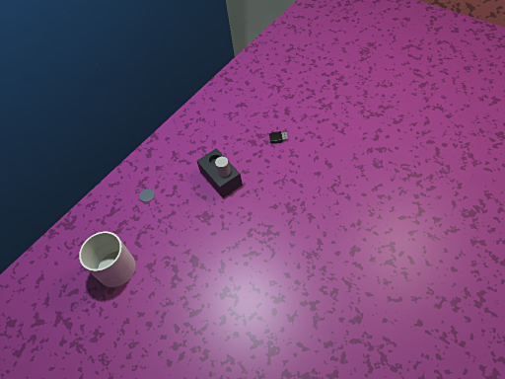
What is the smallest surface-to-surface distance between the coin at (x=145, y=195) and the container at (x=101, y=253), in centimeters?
8.5 centimeters
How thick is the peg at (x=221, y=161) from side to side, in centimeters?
1.9 centimeters
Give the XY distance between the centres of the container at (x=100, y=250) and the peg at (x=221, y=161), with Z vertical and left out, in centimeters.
20.6 centimeters
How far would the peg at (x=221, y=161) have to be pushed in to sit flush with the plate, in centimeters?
2.6 centimeters
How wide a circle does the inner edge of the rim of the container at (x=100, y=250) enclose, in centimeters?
5.2 centimeters
